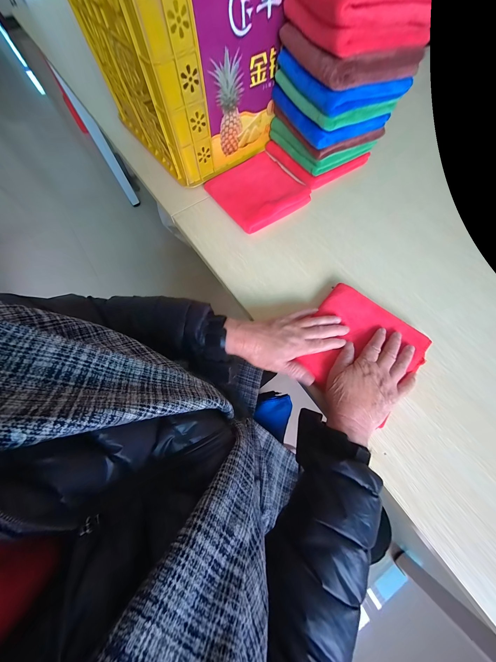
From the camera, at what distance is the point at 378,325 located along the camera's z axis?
0.362 m

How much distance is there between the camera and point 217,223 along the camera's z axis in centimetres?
46.1

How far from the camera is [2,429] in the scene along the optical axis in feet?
0.330

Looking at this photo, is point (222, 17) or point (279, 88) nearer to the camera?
point (222, 17)

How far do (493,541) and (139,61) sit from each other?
84.7 cm

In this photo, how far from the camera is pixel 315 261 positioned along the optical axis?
474 millimetres

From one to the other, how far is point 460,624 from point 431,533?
2.794 feet

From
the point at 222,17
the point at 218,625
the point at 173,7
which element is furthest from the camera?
the point at 222,17

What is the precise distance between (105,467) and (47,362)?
0.236ft

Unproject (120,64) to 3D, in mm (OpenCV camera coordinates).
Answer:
(-246, -513, 436)

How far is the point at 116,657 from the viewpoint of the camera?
0.088 m

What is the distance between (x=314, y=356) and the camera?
338 mm

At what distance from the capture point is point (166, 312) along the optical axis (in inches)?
12.73

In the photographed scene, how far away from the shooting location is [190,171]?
1.668 ft

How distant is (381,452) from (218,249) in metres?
0.444

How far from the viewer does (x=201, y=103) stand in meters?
0.421

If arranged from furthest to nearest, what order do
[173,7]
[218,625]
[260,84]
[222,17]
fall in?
[260,84], [222,17], [173,7], [218,625]

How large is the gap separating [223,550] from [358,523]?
152 millimetres

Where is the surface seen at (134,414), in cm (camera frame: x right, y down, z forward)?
(-7.2, 5.3, 14.2)

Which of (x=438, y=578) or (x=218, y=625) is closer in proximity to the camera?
(x=218, y=625)

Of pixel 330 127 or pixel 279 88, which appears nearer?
pixel 330 127

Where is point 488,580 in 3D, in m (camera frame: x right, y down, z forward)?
(0.285, 0.295, 0.267)

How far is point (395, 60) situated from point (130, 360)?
570mm
